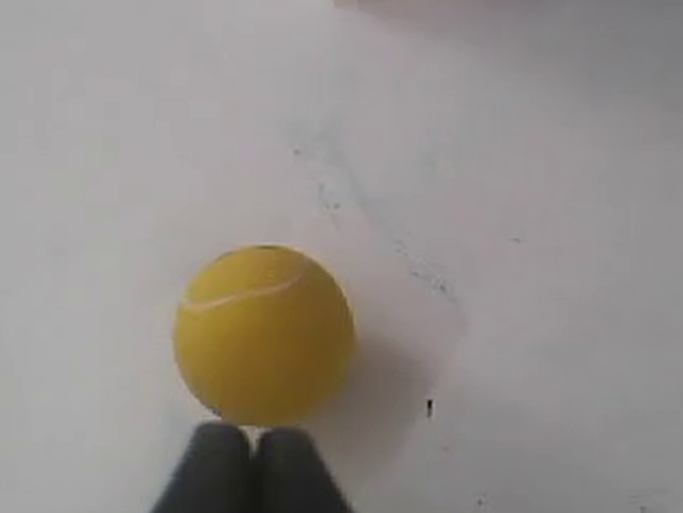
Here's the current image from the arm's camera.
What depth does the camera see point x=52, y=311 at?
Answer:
0.394 meters
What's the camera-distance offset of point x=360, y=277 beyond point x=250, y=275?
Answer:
0.056 meters
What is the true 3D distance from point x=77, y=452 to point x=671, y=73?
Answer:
0.251 meters
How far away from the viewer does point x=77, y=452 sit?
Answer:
0.369 meters
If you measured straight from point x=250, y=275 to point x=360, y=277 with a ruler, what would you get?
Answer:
0.066 meters
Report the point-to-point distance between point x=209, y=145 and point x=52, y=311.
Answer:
0.089 meters
